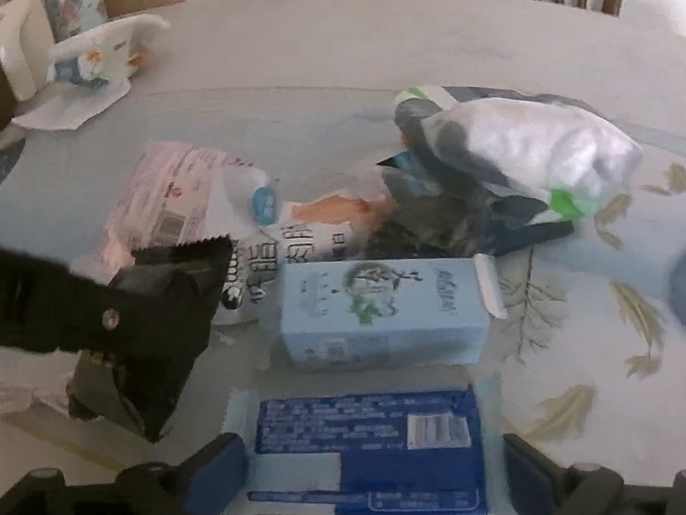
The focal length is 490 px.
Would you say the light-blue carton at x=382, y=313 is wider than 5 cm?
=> No.
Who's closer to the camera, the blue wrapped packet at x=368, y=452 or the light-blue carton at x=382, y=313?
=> The blue wrapped packet.
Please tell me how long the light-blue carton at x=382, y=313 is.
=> Approx. 7.6 cm.
